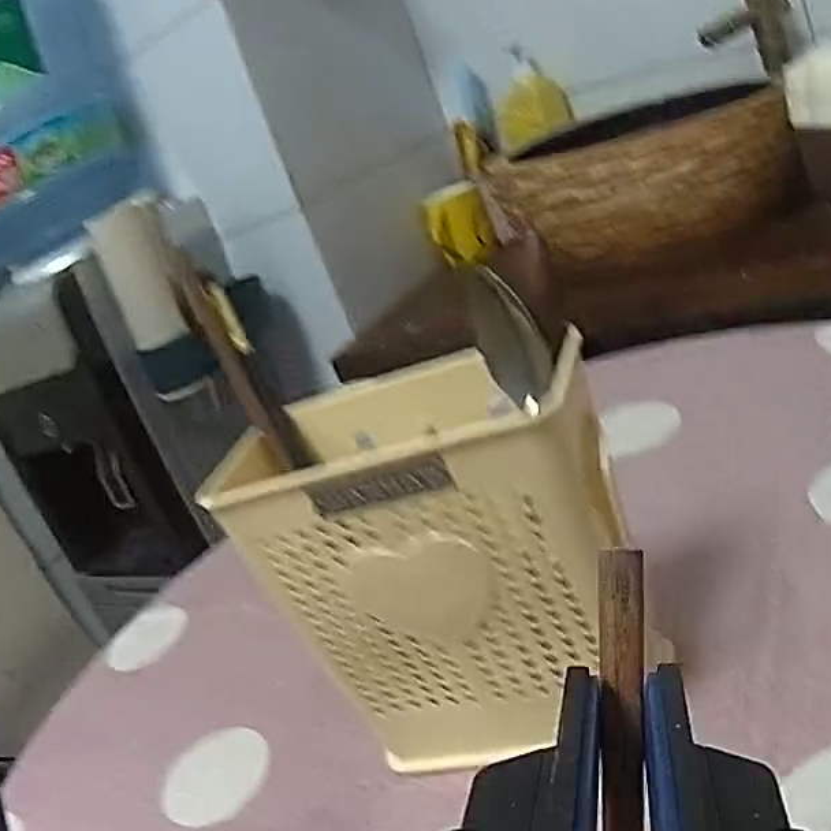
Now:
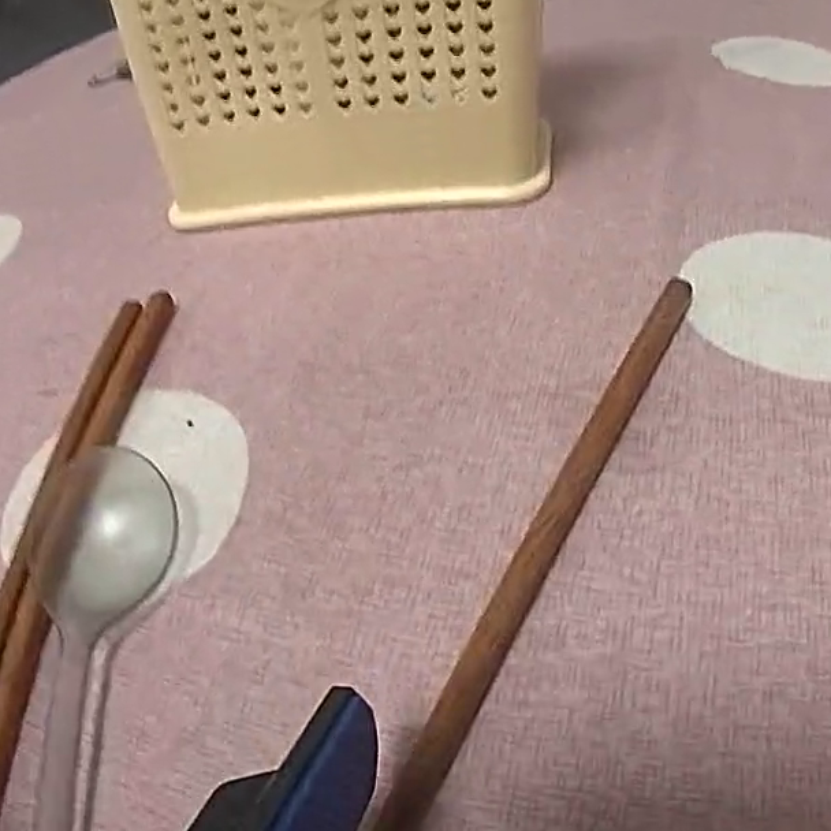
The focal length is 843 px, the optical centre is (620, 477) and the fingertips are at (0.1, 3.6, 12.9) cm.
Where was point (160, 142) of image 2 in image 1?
[366, 716]
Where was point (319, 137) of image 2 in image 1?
[487, 716]
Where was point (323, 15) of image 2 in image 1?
[465, 644]
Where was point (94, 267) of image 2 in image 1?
[337, 804]
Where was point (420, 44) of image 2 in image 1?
[544, 654]
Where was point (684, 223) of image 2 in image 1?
[778, 752]
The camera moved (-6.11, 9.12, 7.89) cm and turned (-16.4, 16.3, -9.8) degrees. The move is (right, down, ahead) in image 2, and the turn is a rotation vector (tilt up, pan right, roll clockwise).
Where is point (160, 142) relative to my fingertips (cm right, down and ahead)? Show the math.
In image 1: (366, 716)
Lens distortion: too large to triangulate
Depth ≈ 22.8 cm
Right of the camera ≈ -14.9 cm
Down from the camera ≈ -10.9 cm
From the fingertips = (right, down, depth) - fingertips = (-14.9, -10.9, 22.8) - (0.1, 3.6, 12.9) = (-15.0, -14.5, 9.9) cm
Would closing now pinch that exact spot? no
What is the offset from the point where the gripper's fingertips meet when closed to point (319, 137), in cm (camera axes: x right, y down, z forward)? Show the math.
In image 1: (487, 716)
Lens distortion: too large to triangulate
Depth ≈ 23.4 cm
Right of the camera ≈ -9.3 cm
Down from the camera ≈ -10.5 cm
From the fingertips = (right, down, depth) - fingertips = (-9.3, -10.5, 23.4) - (0.1, 3.6, 12.9) = (-9.4, -14.1, 10.5) cm
Would closing now pinch that exact spot? no
